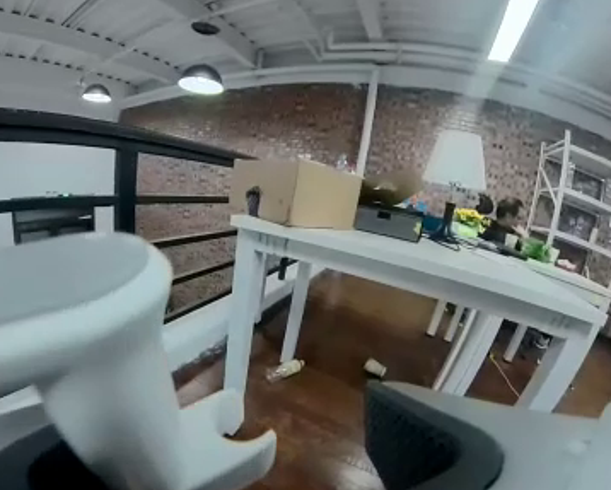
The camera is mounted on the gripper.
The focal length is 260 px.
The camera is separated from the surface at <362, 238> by 1.9 feet.
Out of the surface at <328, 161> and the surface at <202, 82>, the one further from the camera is the surface at <328, 161>.
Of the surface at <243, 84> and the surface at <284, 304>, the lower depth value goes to the surface at <284, 304>.
